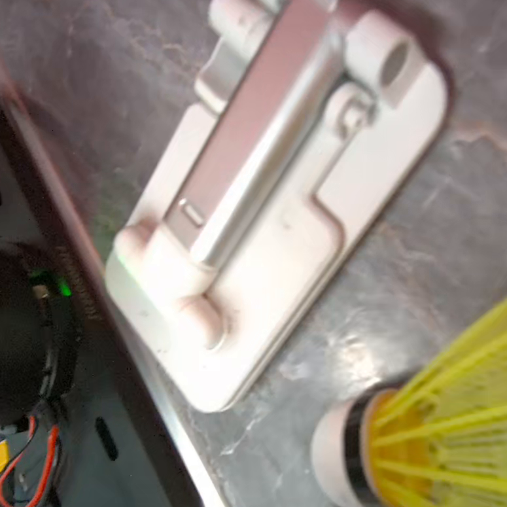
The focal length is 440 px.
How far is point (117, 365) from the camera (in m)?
0.161
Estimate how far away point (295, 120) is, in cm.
10.6
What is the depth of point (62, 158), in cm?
17.9
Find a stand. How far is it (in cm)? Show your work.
Location: (273, 192)
Opposite edges: (134, 330), (369, 5)
Span in pixels = √((369 - 134)² + (330 - 5)²) = 401 px
Actual span ≈ 10.9 cm
Distance = focal length · actual span / span in pixels = 440 · 10.9 / 401 = 12.0 cm
